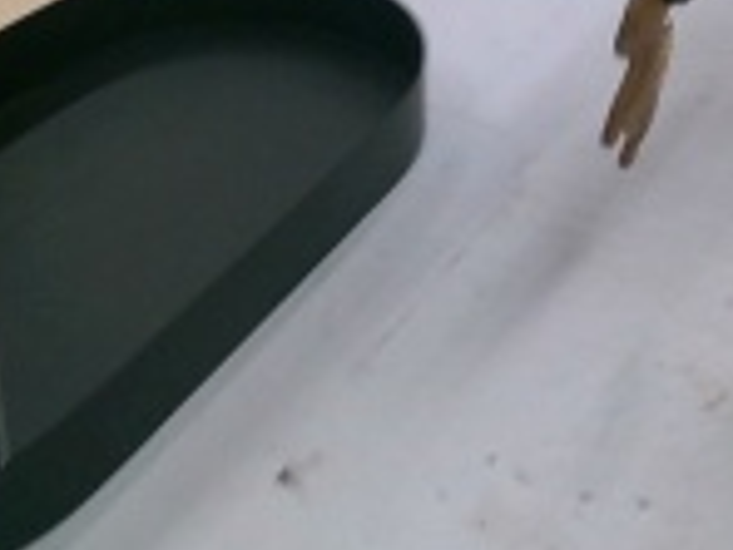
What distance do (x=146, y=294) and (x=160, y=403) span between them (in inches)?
2.05

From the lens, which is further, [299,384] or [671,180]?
[671,180]

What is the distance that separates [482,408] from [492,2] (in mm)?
234

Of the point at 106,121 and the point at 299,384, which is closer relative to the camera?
the point at 299,384

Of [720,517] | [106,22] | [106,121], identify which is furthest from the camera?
[106,22]

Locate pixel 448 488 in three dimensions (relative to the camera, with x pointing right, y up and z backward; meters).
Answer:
(0.021, -0.053, -0.273)

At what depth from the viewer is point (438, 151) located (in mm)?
381

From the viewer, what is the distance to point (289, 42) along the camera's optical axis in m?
0.439

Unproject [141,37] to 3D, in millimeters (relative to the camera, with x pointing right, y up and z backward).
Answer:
(-93, 99, -442)

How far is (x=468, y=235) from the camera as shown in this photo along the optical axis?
34.7 cm

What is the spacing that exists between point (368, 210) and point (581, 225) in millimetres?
70

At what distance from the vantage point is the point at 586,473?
27.5 centimetres

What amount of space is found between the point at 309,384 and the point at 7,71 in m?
0.187

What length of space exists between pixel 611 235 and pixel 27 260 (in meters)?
0.186

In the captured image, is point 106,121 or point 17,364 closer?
point 17,364

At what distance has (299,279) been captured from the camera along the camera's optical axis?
12.95 inches

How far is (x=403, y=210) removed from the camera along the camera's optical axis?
358mm

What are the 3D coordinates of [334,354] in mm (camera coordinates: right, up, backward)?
(-9, -22, -310)

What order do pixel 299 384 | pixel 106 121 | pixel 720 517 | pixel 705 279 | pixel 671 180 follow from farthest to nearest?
1. pixel 106 121
2. pixel 671 180
3. pixel 705 279
4. pixel 299 384
5. pixel 720 517

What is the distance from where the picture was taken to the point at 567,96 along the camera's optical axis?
0.407 meters

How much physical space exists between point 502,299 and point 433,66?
0.137m

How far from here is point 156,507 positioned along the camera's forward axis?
0.273 metres

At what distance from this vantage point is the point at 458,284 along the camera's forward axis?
1.081 feet
